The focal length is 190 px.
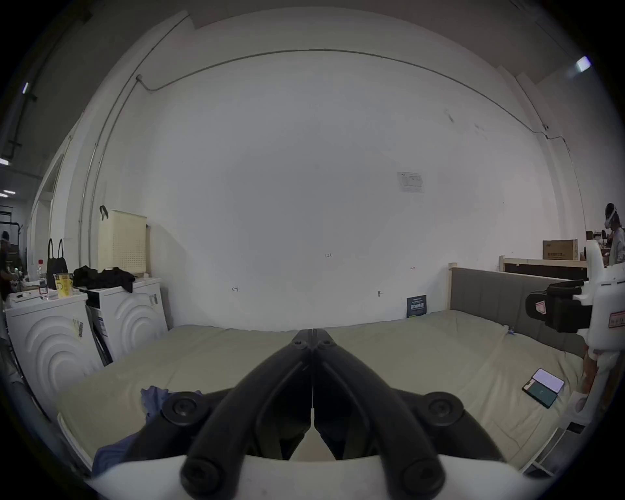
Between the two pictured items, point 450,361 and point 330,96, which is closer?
point 450,361

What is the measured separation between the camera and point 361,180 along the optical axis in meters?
1.194

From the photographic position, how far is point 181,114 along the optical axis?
116.0cm

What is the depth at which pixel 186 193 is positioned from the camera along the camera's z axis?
3.818 feet

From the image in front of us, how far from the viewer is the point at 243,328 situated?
116.0 centimetres

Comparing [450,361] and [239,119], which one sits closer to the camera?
[450,361]

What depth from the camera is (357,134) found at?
119.8 centimetres

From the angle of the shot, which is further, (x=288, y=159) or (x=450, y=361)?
(x=288, y=159)

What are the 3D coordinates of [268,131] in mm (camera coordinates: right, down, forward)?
(-332, -902, 1180)

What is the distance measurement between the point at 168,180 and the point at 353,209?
1.495 meters

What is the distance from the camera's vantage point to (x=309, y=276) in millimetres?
1178

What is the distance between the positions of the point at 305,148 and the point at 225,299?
1.199 meters

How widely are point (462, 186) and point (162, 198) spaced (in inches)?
101.02

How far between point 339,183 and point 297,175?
0.293 meters

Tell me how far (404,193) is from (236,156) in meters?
1.256

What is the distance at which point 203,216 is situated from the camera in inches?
45.94

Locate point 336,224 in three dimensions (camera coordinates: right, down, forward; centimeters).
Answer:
(15.1, -17.0, 118.6)

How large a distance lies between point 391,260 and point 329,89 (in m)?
1.526

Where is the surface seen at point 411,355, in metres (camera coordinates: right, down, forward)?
(0.434, 0.462, 0.657)

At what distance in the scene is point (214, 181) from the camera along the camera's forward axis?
1169mm

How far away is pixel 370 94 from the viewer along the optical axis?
1211 mm
